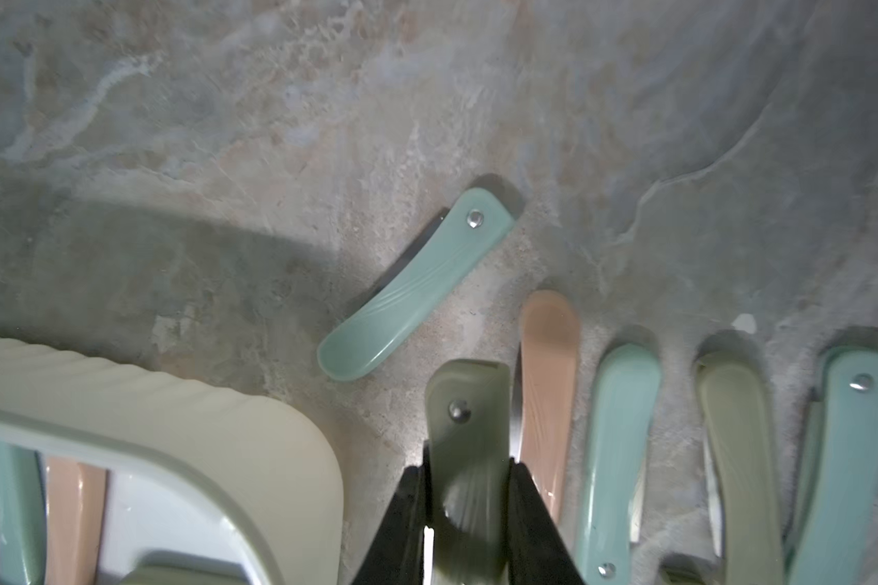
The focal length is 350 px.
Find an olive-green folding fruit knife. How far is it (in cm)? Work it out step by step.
Pixel: (467, 397)
Opposite edges: (429, 478), (508, 478)
Apparent size = 508 - 429 = 79 px
True size ≈ 2.0 cm
Distance from the camera = focal length × true size / apparent size = 350 × 2.0 / 79 = 8.9 cm
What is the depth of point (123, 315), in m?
0.160
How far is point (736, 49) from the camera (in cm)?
12.7
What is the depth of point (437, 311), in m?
0.148
